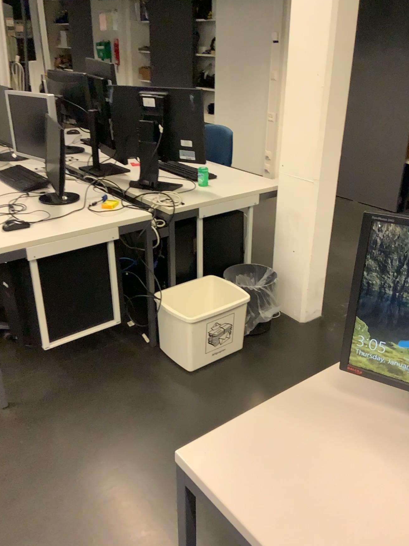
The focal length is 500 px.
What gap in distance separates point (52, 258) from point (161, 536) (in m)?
1.17

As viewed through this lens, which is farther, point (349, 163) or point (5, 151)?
point (349, 163)

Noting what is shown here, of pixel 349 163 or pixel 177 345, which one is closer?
pixel 177 345

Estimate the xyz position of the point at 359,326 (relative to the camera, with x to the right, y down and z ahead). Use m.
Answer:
(0.33, 0.11, 1.08)

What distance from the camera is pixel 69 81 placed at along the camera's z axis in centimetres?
328

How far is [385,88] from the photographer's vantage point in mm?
4382

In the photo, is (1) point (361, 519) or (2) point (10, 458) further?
(2) point (10, 458)

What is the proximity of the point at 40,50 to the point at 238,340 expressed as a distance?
138 inches

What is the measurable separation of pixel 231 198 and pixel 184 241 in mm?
334

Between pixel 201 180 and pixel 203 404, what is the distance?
1254 millimetres

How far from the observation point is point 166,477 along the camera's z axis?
6.06 ft

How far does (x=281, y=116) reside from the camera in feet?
8.49

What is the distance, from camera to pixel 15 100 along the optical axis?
9.13 ft

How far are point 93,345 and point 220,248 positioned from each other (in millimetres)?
858

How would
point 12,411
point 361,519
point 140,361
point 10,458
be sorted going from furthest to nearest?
point 140,361 > point 12,411 > point 10,458 > point 361,519

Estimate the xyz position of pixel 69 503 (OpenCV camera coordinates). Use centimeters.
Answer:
(-47, 79, 175)

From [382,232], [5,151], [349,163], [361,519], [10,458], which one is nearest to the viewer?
[361,519]

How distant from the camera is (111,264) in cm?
234

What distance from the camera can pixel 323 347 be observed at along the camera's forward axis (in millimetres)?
2647

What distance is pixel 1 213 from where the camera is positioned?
2.33m

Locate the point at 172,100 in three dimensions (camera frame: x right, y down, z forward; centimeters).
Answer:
(-16, -88, 255)

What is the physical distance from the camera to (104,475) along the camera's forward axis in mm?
1857

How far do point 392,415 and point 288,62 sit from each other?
1.89 meters
